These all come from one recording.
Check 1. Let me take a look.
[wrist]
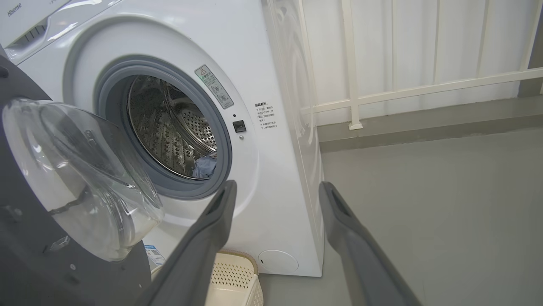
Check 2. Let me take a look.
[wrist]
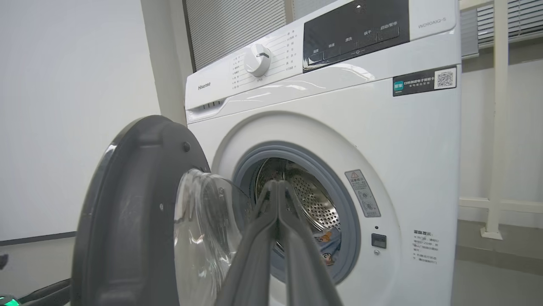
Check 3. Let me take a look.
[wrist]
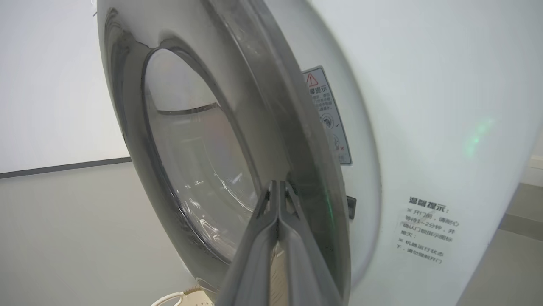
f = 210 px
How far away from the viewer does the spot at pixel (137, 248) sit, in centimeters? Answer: 76.7 cm
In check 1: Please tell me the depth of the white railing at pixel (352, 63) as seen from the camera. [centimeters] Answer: 96.9 cm
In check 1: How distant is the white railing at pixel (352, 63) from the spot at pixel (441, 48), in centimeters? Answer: 39.3 cm
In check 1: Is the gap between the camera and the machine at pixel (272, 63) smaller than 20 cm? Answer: no
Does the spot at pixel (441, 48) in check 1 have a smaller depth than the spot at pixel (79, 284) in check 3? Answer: no
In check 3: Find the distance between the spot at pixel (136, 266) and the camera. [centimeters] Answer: 69.0 cm
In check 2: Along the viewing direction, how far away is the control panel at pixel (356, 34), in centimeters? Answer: 29.5 cm
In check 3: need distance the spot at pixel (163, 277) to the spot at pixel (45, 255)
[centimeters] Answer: 51.8 cm
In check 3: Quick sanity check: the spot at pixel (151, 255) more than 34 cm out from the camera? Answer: yes
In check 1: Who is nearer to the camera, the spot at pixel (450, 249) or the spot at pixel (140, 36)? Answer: the spot at pixel (140, 36)
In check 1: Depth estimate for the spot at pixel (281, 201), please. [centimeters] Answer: 43.2 cm
